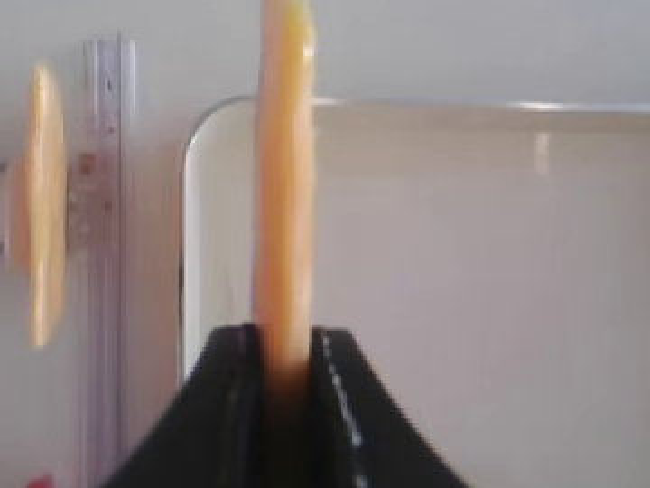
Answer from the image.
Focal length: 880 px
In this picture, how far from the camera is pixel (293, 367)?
approximately 10.5 cm
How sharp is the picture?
Blurry and low in detail.
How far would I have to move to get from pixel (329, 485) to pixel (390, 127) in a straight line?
approximately 29.2 cm
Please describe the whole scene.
A dark gripper holds a long, pale orange item in front of a pale tray with a shiny rim. To the left are a clear plastic strip and another pale orange object. They are all seen against a light surface.
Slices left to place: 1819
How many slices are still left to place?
There are 1819 slices left to place.
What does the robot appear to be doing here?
It seems to be moving a pale orange item held in its gripper over or near a tray.
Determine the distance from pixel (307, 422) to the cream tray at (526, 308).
approximately 30.1 cm
